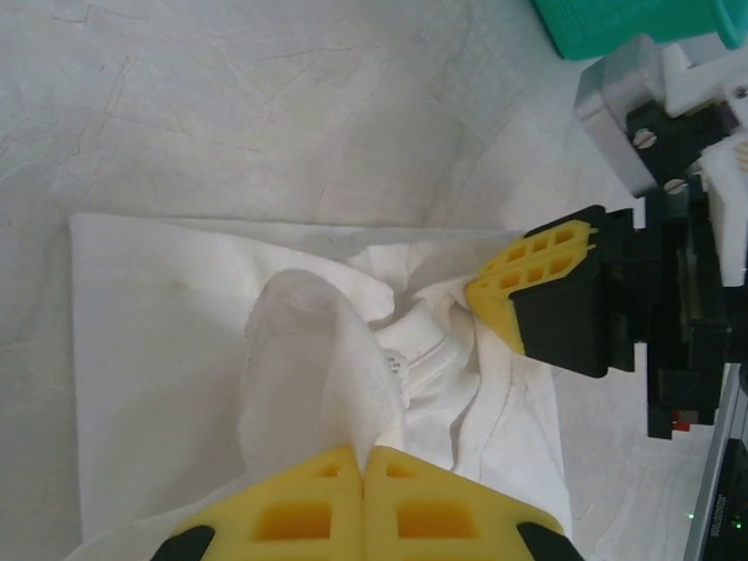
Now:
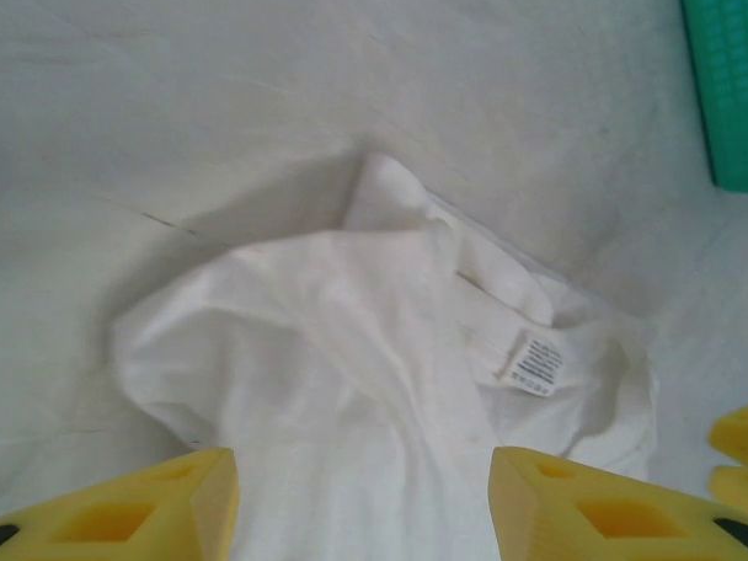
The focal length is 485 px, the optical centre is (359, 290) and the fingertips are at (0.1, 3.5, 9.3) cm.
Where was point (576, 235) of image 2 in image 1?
[419, 166]
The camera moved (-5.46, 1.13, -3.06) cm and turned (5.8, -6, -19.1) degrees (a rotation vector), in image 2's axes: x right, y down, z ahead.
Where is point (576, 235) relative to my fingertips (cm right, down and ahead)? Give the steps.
In image 1: (419, 166)
Lens distortion: small
Without the rotation = (419, 166) rotated by (-5.8, 6, 19.1) degrees = (499, 249)
Shift in x = 499 - 576 = -77 px
Pixels from centre = 499 - 359 = 140 px
Depth = (focal length * move right - pixels from centre * move ahead) / shift = (485 * (-5.46) - 140 * (-3.06)) / (-77) = (-2648.1 - (-428.4)) / (-77) = -2219.7 / (-77) = 28.8 cm
Right of the camera = (x - centre x) * depth / focal length = (576 - 359) * 28.8 / 485 = 12.9 cm
Down from the camera = (y - centre y) * depth / focal length = (235 - 290) * 28.8 / 485 = -3.3 cm
From the fingertips = (right, down, depth) - fingertips = (12.9, -3.3, 28.8) - (0.1, 3.5, 9.3) = (12.8, -6.8, 19.5) cm
Between the fingers? no
